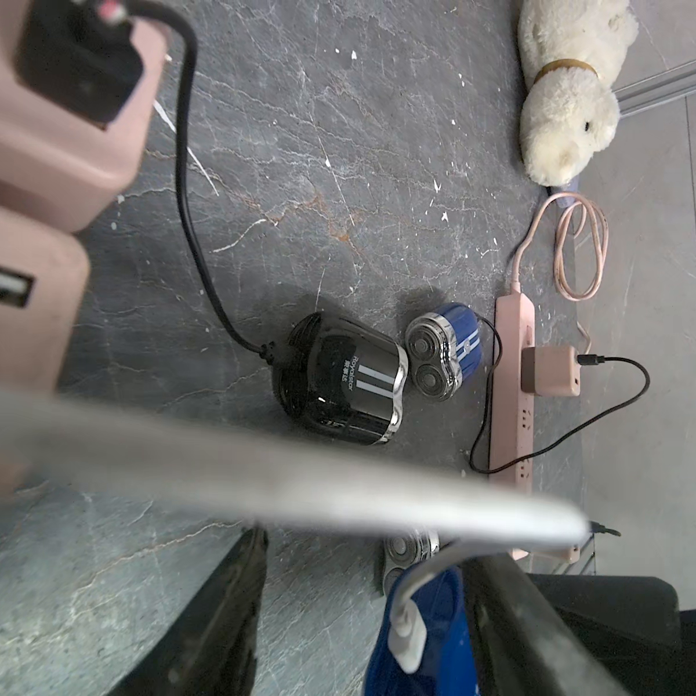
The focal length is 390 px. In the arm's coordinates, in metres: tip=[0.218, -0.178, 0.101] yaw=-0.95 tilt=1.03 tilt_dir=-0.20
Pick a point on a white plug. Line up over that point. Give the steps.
White plug: pixel (405, 640)
Where the gripper would land: (187, 496)
Error right in the image ≈ 0.011 m
Error up in the image ≈ -0.021 m
Image right, in the arm's axes = (cos(yaw), sin(yaw)) = (cos(-0.95), sin(-0.95)) = (0.582, -0.813)
Image up, in the arm's axes = (-sin(yaw), cos(yaw)) = (0.813, 0.582)
Move = error right × image right + error up × image up = 0.011 × (0.582, -0.813) + (-0.021) × (0.813, 0.582) = (-0.011, -0.021) m
Goal = tip + move = (0.218, -0.178) + (-0.011, -0.021) = (0.207, -0.199) m
Distance to move = √((-0.011)² + (-0.021)²) = 0.024 m
Already lined up (within 0.02 m)? 0.024 ≥ 0.02, so no
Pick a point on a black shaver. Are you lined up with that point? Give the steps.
Black shaver: pixel (340, 380)
Where the gripper would land: (187, 496)
Error right in the image ≈ 0.050 m
Error up in the image ≈ 0.043 m
Image right, in the arm's axes = (cos(yaw), sin(yaw)) = (cos(-0.95), sin(-0.95)) = (0.582, -0.813)
Image up, in the arm's axes = (-sin(yaw), cos(yaw)) = (0.813, 0.582)
Move = error right × image right + error up × image up = 0.050 × (0.582, -0.813) + 0.043 × (0.813, 0.582) = (0.064, -0.016) m
Goal = tip + move = (0.218, -0.178) + (0.064, -0.016) = (0.282, -0.194) m
Distance to move = √(0.064² + (-0.016)²) = 0.066 m
Lined up (within 0.02 m)? 0.066 ≥ 0.02, so no
